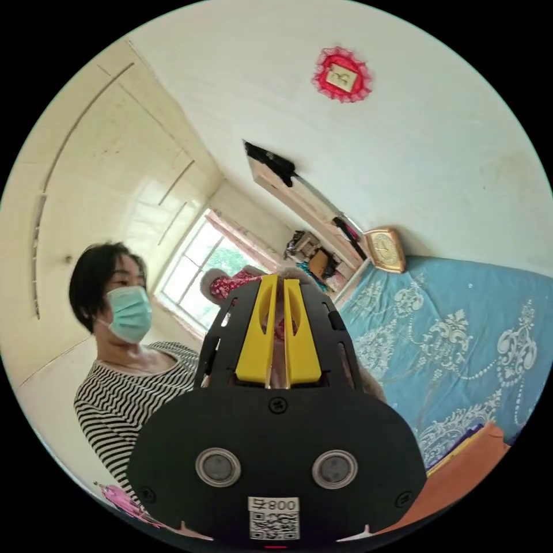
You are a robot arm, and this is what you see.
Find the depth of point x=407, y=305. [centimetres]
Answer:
approximately 88 cm
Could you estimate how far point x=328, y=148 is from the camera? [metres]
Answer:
approximately 0.82 m
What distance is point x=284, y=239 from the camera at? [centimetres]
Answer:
approximately 375 cm
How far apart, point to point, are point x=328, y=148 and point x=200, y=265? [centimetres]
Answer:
approximately 425 cm
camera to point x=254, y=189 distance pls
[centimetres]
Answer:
approximately 300 cm
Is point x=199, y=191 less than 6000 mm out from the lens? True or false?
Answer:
true
